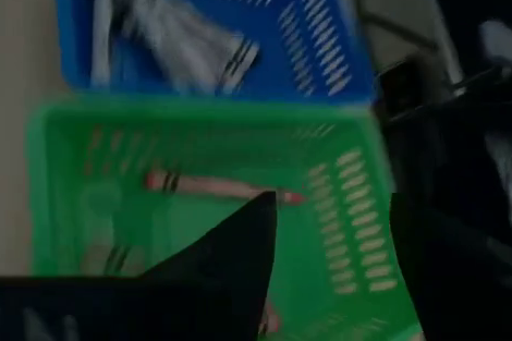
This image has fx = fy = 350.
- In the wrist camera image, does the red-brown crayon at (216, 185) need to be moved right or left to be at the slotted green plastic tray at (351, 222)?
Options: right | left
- right
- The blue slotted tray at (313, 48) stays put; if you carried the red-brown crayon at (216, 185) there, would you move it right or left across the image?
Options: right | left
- right
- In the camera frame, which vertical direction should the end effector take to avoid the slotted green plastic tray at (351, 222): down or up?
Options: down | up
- up
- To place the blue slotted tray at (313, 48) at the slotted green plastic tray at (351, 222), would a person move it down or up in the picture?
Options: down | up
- down
